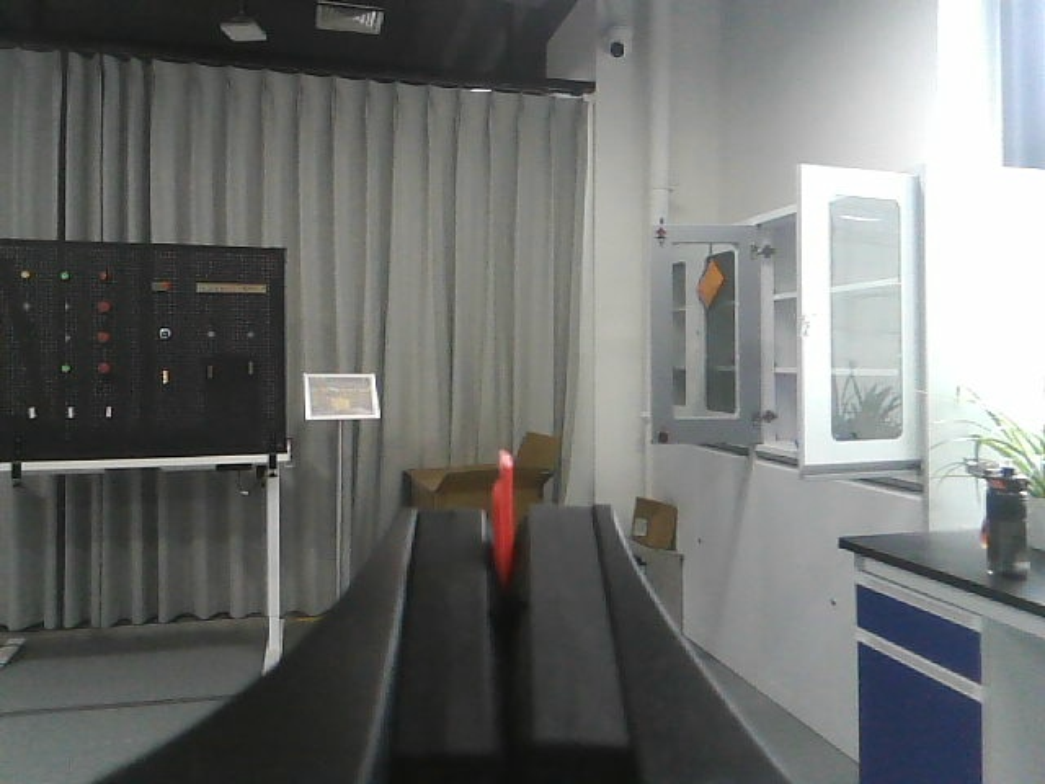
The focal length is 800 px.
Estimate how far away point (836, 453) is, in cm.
203.0
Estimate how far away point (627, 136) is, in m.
3.972
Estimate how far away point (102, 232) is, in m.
3.440
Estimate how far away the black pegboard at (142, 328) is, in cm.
282.6
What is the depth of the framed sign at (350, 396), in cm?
316.6
